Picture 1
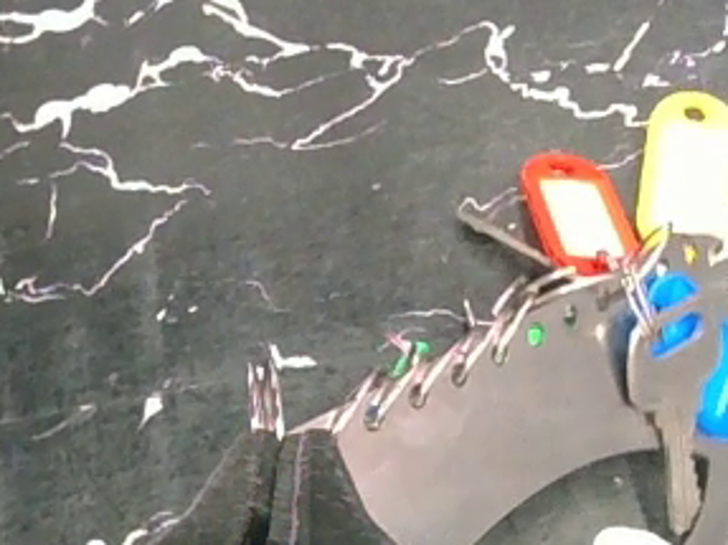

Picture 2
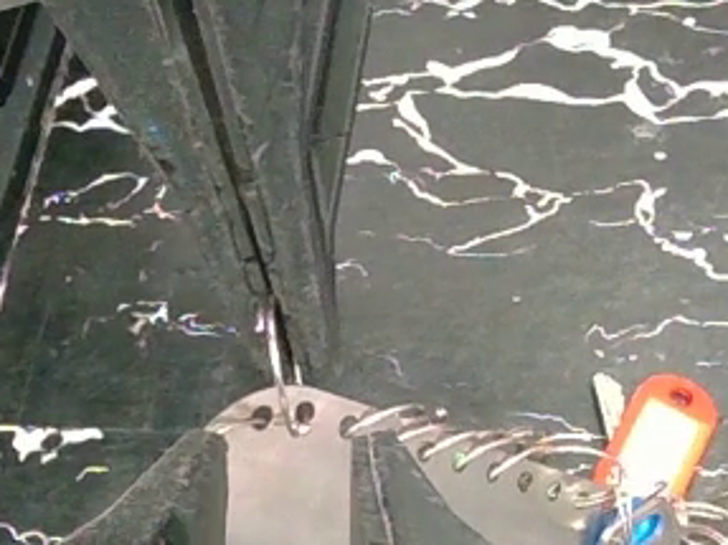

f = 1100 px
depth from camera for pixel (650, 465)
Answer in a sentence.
In this image, the depth of pixel (650, 465) is roughly 284 mm.
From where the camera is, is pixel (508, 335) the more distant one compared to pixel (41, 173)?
no
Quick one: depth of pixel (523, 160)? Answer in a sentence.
In camera coordinates, pixel (523, 160) has a depth of 356 mm.
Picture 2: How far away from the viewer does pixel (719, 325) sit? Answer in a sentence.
Pixel (719, 325) lies at roughly 313 mm from the camera.
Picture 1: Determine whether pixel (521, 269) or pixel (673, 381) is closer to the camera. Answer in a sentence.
In the comparison between pixel (521, 269) and pixel (673, 381), the closer to the camera is pixel (673, 381).
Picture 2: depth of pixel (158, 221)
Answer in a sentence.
The photo places pixel (158, 221) at a depth of 359 mm.
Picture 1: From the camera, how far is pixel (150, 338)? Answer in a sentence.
The depth of pixel (150, 338) is 286 mm.
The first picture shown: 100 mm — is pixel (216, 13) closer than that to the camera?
no
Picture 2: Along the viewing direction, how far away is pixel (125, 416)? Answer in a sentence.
The distance from the camera to pixel (125, 416) is 318 mm.
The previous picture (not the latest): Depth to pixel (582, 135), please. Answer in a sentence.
From the lens, pixel (582, 135) is about 292 mm away.
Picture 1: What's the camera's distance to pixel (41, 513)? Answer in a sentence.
Looking through the camera, pixel (41, 513) is about 270 mm away.
